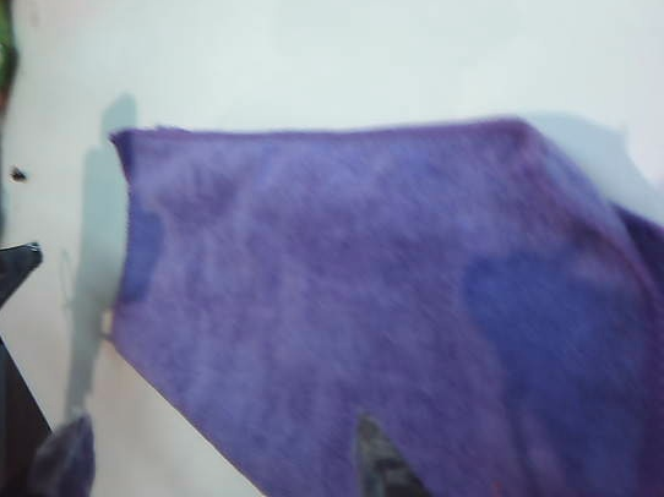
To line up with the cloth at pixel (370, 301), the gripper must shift right.
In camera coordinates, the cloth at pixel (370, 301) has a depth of 19.5 cm.
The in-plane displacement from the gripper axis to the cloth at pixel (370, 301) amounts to 3.9 cm right and 5.0 cm down.
